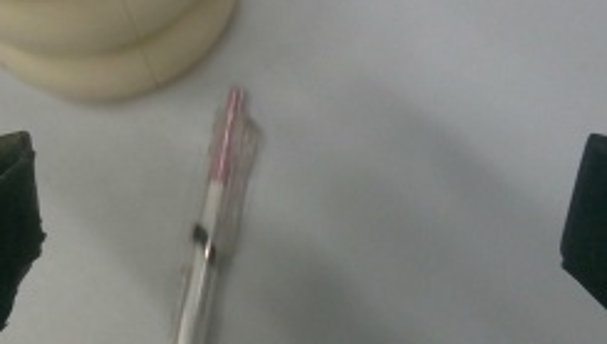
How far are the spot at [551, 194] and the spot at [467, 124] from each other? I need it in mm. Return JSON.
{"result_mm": 36}
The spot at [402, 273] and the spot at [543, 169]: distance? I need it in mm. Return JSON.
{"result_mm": 64}
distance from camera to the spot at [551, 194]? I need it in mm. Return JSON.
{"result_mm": 196}
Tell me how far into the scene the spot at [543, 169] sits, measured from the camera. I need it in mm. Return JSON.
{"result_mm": 199}
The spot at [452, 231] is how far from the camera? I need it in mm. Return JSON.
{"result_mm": 190}
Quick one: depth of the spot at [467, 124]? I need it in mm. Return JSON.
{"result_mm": 203}
